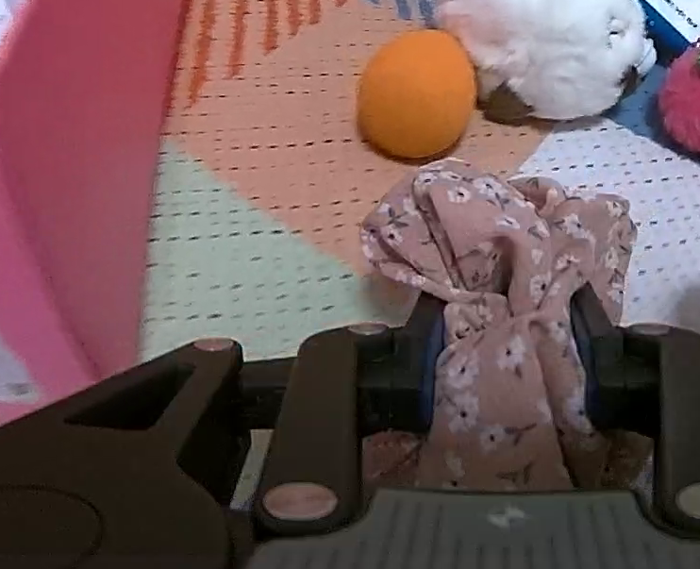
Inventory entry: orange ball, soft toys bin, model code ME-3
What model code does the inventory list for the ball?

The inventory lists the model code as ME-3.

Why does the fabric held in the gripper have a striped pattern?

It isn't striped; it has a pattern of small white flowers.

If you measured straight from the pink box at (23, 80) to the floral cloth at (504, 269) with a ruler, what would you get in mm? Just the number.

98

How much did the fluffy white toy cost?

Can't tell from the photo

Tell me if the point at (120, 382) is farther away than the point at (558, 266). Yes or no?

no

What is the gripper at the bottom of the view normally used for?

Grasping and holding objects

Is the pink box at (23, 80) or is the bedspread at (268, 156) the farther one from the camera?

bedspread

